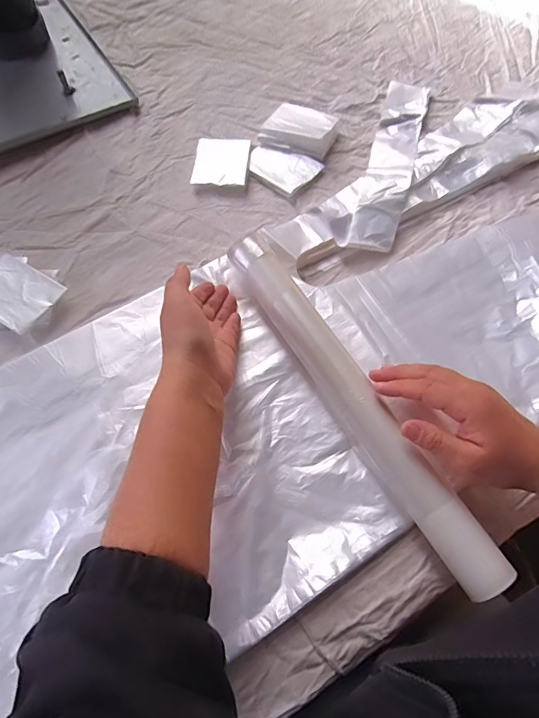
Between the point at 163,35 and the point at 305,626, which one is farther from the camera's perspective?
the point at 163,35

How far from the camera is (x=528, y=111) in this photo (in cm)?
53.4

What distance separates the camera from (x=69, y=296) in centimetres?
44.8

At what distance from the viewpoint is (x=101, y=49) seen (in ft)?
1.978

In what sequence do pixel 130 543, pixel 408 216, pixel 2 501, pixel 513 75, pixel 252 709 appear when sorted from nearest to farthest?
pixel 130 543 < pixel 252 709 < pixel 2 501 < pixel 408 216 < pixel 513 75

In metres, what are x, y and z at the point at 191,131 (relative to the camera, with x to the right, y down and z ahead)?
(-0.097, -0.285, 0.548)

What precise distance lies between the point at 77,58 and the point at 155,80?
0.108m

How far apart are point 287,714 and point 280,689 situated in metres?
0.016

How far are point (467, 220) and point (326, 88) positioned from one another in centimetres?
26.5

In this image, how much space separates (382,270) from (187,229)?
0.216 metres

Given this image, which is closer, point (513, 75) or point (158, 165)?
point (158, 165)

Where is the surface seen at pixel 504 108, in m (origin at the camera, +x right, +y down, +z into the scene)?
(0.289, -0.309, 0.538)

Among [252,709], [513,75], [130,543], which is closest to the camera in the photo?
[130,543]

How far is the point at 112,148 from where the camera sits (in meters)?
0.532

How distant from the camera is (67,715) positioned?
181mm

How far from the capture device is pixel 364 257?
1.562 feet

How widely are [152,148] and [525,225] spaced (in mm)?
440

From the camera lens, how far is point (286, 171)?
1.688ft

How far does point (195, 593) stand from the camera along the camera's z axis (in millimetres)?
241

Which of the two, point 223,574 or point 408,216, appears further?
point 408,216

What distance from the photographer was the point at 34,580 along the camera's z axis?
33.2 centimetres

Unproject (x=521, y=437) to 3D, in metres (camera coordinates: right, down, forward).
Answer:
(0.178, 0.055, 0.308)

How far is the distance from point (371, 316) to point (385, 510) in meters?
0.182
